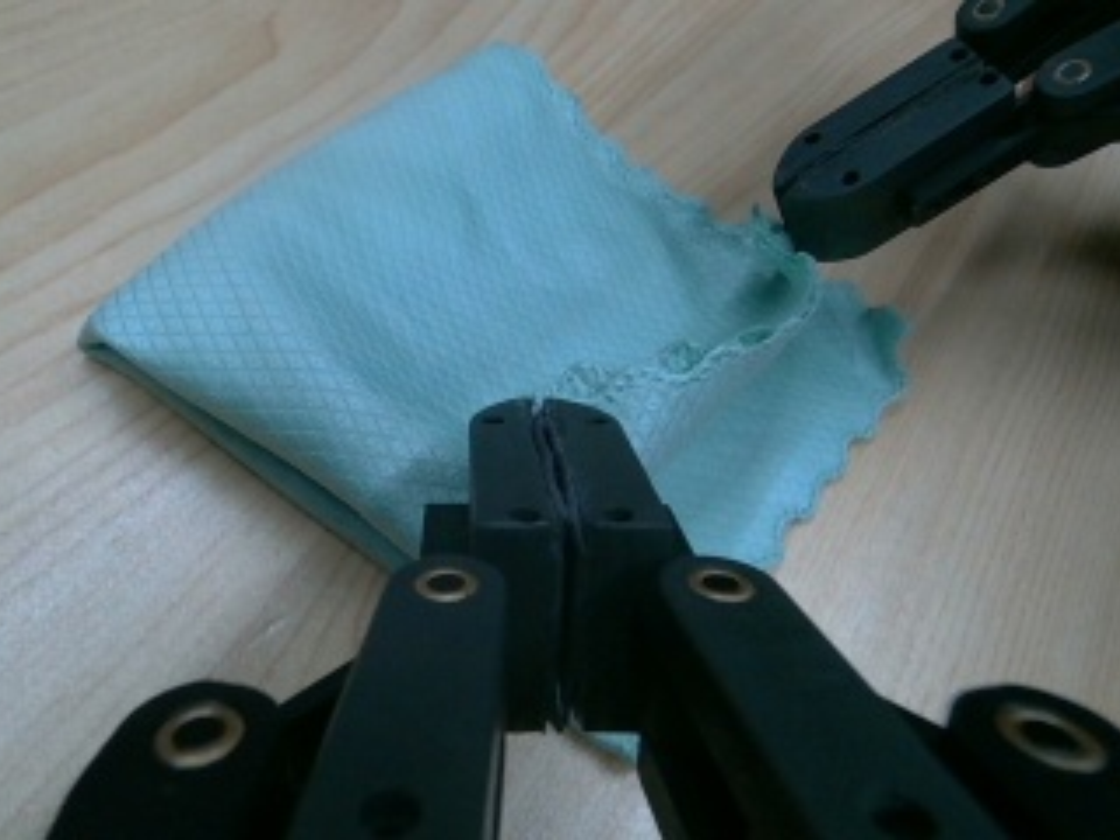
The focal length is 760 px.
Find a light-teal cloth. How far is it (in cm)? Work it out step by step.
Location: (460, 267)
Edges: (271, 175), (783, 543)
Apparent span = sqrt((783 - 271)^2 + (543 - 175)^2) = 631 px
True span: about 11.7 cm
Distance = focal length * true span / apparent span = 760 * 11.7 / 631 = 14.1 cm
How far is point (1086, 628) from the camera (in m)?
0.154
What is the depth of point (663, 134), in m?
0.206
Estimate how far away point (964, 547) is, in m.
0.157
